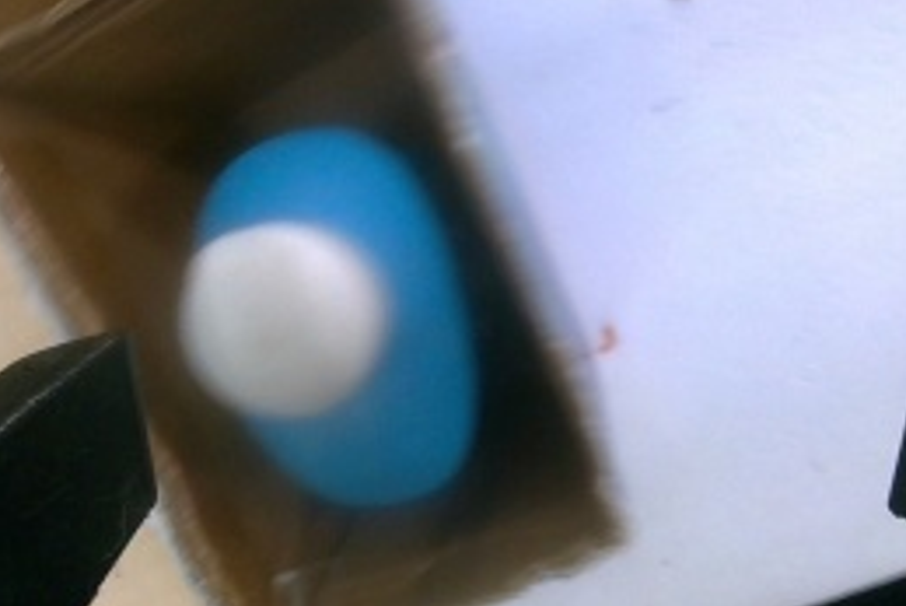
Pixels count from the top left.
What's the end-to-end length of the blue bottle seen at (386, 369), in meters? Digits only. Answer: 0.083
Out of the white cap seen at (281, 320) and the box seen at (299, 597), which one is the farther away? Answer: box
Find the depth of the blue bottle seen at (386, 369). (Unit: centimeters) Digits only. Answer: 13.6
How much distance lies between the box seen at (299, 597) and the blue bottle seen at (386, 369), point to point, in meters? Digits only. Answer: 0.085
